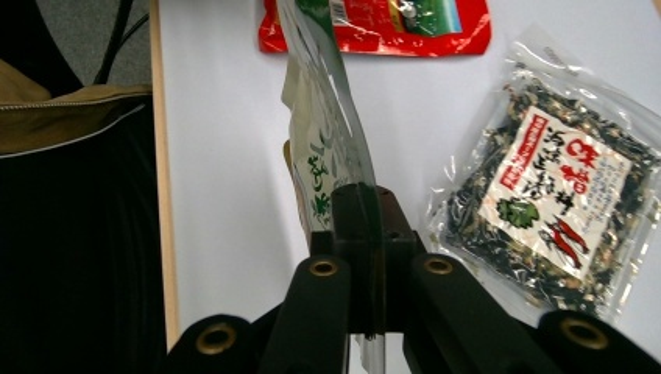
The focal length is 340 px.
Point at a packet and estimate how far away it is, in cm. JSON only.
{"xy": [543, 212], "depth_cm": 27.4}
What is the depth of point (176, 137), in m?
0.29
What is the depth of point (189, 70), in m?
0.30
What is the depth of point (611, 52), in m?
0.34
